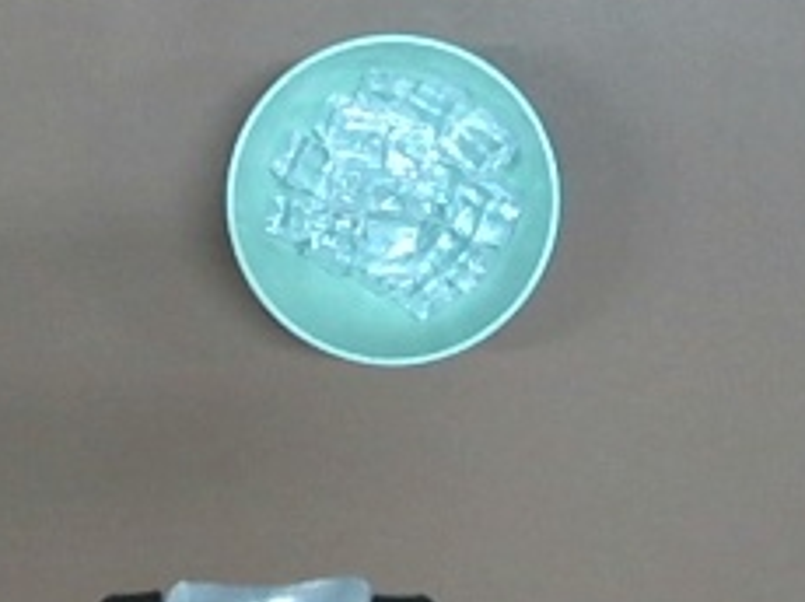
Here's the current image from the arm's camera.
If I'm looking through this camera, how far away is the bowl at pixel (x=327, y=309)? 57.5 centimeters
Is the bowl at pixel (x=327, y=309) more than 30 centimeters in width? no
